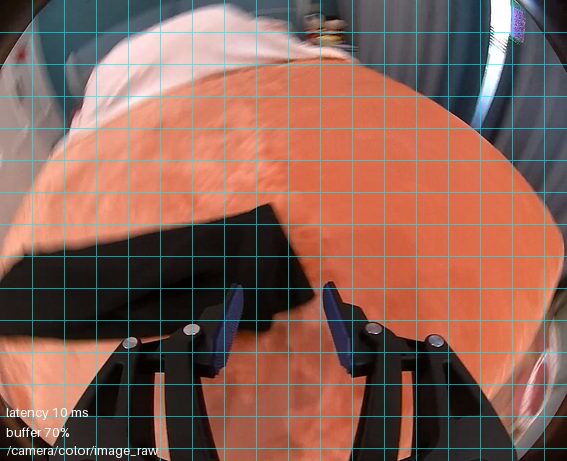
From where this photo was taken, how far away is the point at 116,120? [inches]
24.9 inches
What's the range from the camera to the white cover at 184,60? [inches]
25.1 inches
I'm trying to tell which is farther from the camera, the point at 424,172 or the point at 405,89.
the point at 405,89
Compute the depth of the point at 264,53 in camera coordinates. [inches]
28.4 inches
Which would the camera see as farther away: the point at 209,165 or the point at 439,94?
the point at 439,94
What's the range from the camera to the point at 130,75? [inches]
23.5 inches
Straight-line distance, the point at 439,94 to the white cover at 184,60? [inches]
49.5 inches
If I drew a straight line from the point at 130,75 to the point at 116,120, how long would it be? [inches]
9.1 inches
